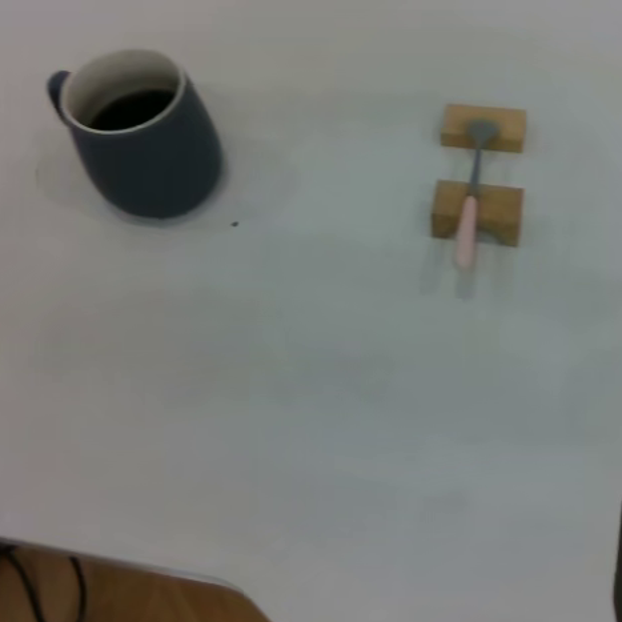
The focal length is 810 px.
Query: Would the cup make it through a 39 millimetres-wide passage? (yes/no)
Result: no
Query: Kindly provide the distance between the spoon near 484,132 and the cup near 135,113.
Result: 252 millimetres
